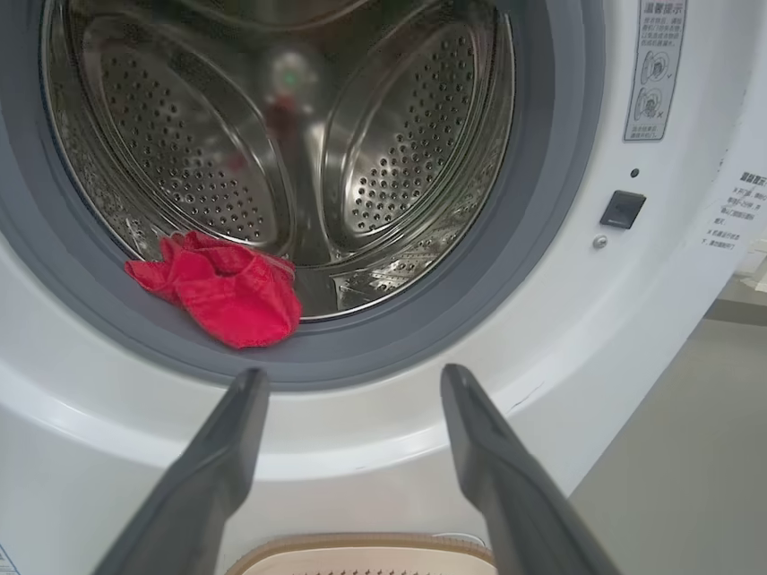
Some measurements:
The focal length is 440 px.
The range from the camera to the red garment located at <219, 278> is 34 centimeters.
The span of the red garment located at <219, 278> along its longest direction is 13 centimeters.
